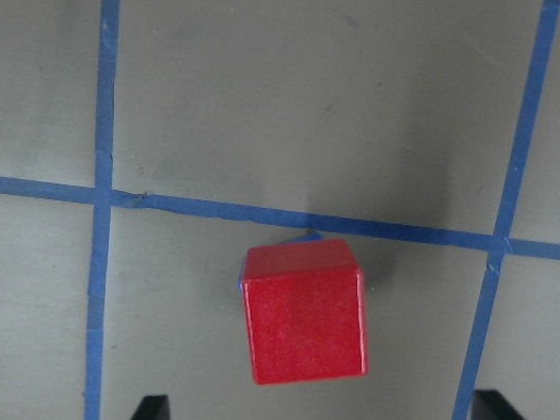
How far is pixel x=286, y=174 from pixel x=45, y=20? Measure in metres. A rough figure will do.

0.16

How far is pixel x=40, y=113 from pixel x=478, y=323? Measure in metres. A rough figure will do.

0.29

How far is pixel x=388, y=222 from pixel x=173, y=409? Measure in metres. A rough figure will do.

0.18

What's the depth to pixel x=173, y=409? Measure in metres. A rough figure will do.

0.32

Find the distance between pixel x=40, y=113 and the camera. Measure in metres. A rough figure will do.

0.28

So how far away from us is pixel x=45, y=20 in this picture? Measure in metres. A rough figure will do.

0.27

